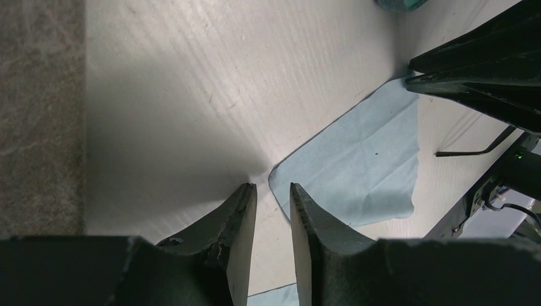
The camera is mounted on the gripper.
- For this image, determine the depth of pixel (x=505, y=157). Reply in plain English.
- 42.1 cm or so.
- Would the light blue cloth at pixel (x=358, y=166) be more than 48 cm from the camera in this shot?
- no
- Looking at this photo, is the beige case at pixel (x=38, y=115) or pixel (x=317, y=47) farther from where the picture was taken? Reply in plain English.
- Pixel (x=317, y=47) is the more distant one.
